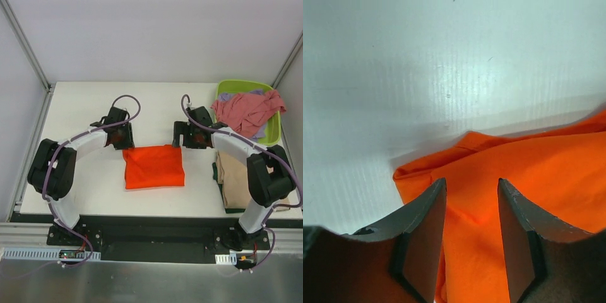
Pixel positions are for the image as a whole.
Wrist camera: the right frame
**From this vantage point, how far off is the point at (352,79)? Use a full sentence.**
The camera sees the point at (352,79) at a depth of 6.1 inches.

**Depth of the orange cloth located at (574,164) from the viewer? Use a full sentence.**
Seen from the camera, the orange cloth located at (574,164) lies at a depth of 7.3 inches.

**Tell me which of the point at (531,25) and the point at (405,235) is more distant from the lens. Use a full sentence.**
Of the two, the point at (531,25) and the point at (405,235), the farther is the point at (531,25).

